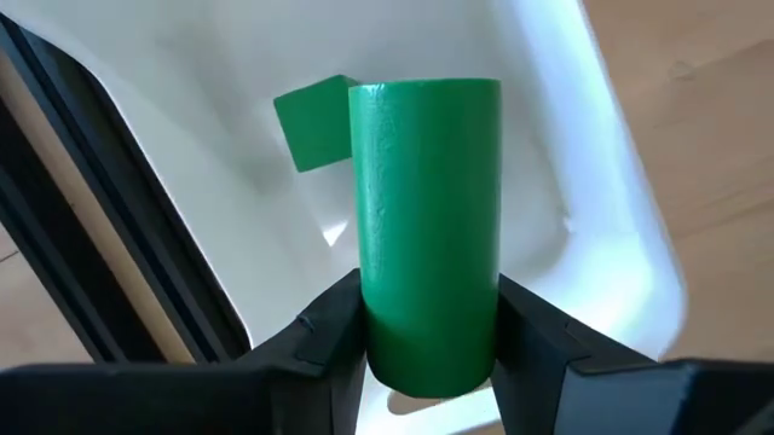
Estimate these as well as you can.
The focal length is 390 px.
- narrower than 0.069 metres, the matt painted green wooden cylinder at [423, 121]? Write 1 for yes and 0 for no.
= 1
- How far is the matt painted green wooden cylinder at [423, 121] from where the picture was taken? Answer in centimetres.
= 6.9
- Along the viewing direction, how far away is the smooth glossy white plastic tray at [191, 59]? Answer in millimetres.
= 179
